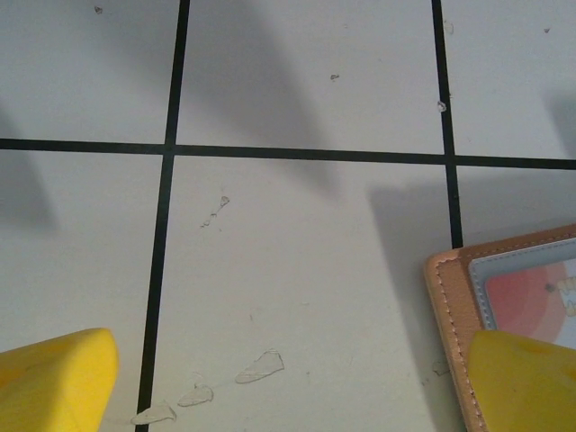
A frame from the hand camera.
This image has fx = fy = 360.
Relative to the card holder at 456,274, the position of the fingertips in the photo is lower.
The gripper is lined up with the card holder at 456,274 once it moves 5.4 cm right and 0.5 cm up.
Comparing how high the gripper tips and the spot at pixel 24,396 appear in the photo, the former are higher.
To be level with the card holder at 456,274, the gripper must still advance 2.7 cm.
